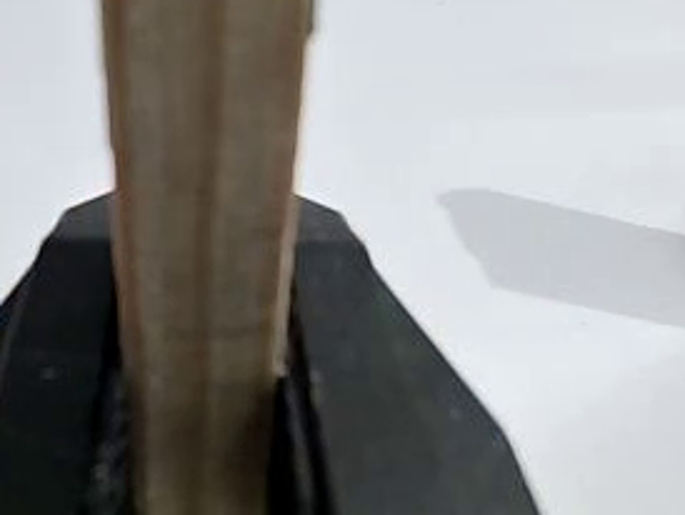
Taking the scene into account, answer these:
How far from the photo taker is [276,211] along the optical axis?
55 mm

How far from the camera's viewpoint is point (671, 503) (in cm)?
20.6

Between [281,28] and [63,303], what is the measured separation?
3.3 centimetres

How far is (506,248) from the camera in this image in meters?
0.257

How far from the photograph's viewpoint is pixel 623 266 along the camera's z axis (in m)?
0.263

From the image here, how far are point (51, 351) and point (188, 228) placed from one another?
0.018 metres

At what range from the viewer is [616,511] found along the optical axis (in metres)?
0.201

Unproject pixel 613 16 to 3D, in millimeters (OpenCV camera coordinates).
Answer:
(130, -119, 389)

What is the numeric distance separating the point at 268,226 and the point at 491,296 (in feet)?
0.629

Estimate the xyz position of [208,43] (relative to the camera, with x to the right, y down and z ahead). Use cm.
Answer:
(-0.9, -1.4, 4.8)

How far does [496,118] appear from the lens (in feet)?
1.007

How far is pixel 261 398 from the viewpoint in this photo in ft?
0.207

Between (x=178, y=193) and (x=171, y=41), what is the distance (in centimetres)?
1.1

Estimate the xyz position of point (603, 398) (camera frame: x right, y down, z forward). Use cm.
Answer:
(6.8, 3.7, 22.4)

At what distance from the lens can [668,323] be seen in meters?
0.249

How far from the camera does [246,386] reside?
6.2 cm
